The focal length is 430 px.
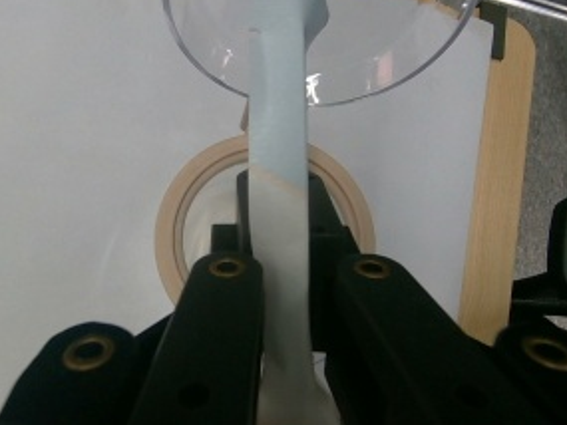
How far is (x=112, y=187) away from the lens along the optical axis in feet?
0.773

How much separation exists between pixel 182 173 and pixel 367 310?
3.97 inches

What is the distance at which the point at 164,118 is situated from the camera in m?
0.250

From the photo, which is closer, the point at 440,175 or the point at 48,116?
the point at 48,116

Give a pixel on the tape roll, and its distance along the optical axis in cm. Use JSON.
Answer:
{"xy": [176, 221], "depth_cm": 14.9}

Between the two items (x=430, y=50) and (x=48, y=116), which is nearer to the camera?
(x=430, y=50)

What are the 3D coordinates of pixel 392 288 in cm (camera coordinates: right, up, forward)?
(1.8, -1.3, 7.5)

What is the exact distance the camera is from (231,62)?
132 mm

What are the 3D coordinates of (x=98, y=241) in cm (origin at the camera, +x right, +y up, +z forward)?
(-10.2, -1.6, 22.9)

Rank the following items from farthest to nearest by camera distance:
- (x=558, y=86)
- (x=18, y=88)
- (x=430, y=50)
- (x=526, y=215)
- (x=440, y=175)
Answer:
(x=558, y=86), (x=526, y=215), (x=440, y=175), (x=18, y=88), (x=430, y=50)

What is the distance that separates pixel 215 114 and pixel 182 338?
213 mm

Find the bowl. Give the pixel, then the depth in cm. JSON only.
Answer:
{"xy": [410, 42], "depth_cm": 13.3}

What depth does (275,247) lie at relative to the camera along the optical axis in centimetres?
8.8

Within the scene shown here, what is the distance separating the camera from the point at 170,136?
0.815 feet

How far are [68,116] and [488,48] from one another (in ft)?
0.927

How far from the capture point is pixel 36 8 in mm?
246

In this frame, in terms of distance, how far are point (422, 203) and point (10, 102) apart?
25.3cm

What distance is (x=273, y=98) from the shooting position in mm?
91

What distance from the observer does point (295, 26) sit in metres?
0.092
